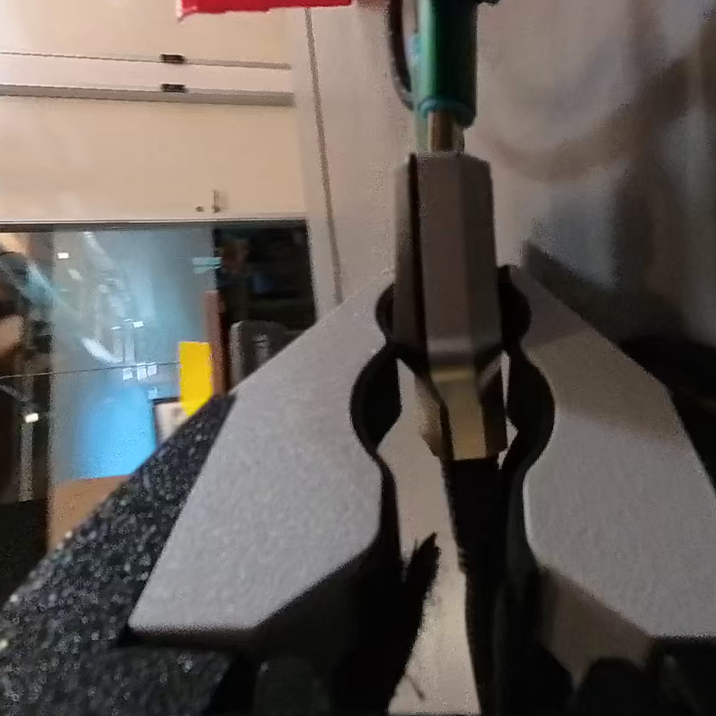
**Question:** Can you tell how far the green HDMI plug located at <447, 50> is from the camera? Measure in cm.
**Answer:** 11.1 centimetres

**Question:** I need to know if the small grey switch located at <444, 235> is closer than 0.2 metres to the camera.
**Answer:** Yep

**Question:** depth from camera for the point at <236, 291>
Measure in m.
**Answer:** 4.265 metres

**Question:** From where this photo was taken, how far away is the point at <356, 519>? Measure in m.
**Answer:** 0.077 metres

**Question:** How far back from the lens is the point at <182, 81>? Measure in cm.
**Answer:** 450.6 centimetres

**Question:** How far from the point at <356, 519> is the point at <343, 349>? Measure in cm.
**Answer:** 3.6 centimetres

